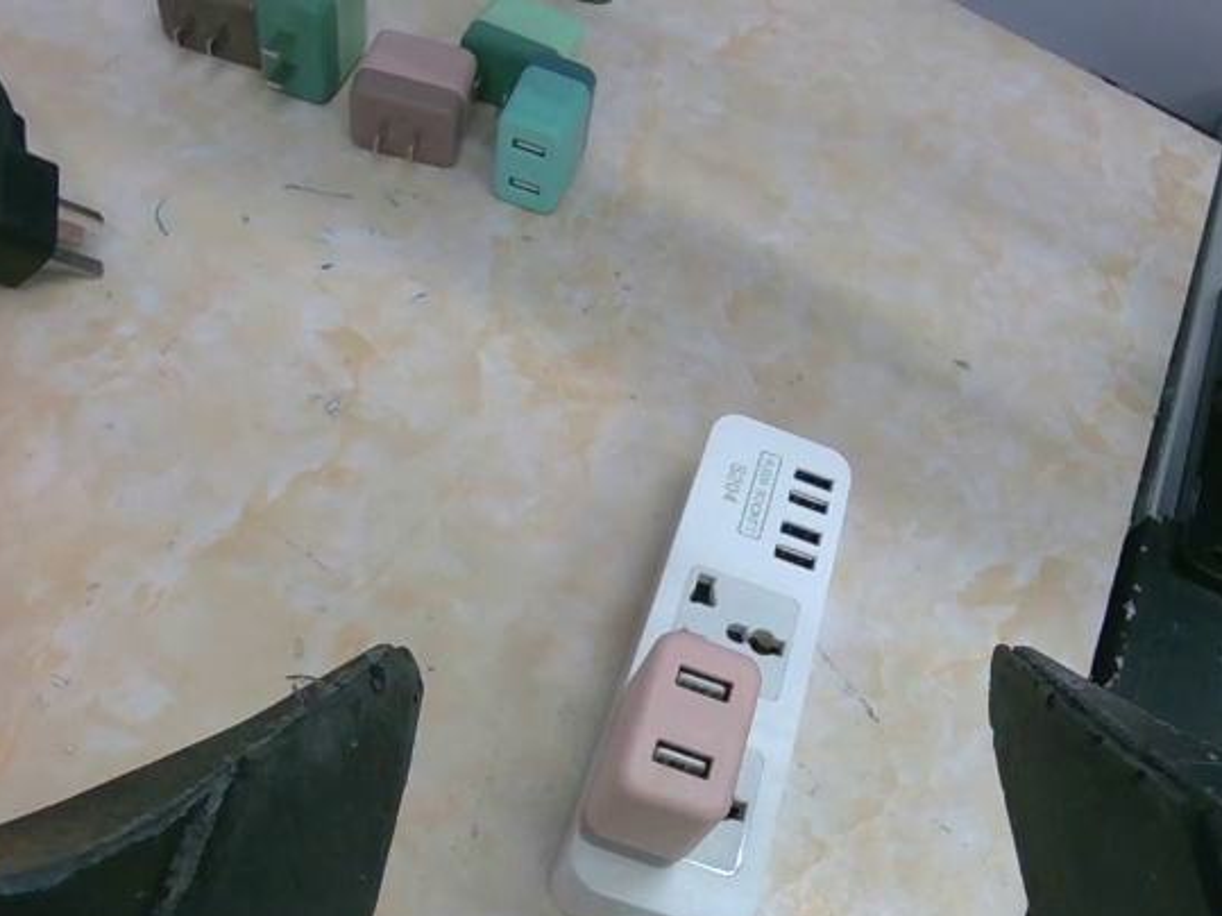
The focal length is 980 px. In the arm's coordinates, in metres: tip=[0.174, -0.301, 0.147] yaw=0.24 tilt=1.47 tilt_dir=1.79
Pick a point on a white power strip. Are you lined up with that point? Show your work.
White power strip: at (760, 527)
Spot straight below the gripper: (634, 810)
Offset right in the image ≈ 0.040 m
Offset up in the image ≈ 0.103 m
Image right, in the arm's axes = (cos(yaw), sin(yaw)) = (cos(0.24), sin(0.24)) = (0.971, 0.238)
Image up, in the arm's axes = (-sin(yaw), cos(yaw)) = (-0.238, 0.971)
Move = offset right × image right + offset up × image up = 0.040 × (0.971, 0.238) + 0.103 × (-0.238, 0.971) = (0.014, 0.110) m
New position = tip + move = (0.174, -0.301) + (0.014, 0.110) = (0.188, -0.191) m
Length of the move = √(0.014² + 0.110²) = 0.111 m
Lined up (within 0.02 m)? 0.111 ≥ 0.02, so no
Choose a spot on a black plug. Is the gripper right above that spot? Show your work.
Black plug: at (14, 232)
Spot straight below the gripper: (634, 810)
Offset right in the image ≈ -0.189 m
Offset up in the image ≈ 0.170 m
Image right, in the arm's axes = (cos(yaw), sin(yaw)) = (cos(0.24), sin(0.24)) = (0.971, 0.238)
Image up, in the arm's axes = (-sin(yaw), cos(yaw)) = (-0.238, 0.971)
Move = offset right × image right + offset up × image up = -0.189 × (0.971, 0.238) + 0.170 × (-0.238, 0.971) = (-0.224, 0.120) m
New position = tip + move = (0.174, -0.301) + (-0.224, 0.120) = (-0.050, -0.181) m
Length of the move = √((-0.224)² + 0.120²) = 0.254 m
Lined up (within 0.02 m)? 0.254 ≥ 0.02, so no
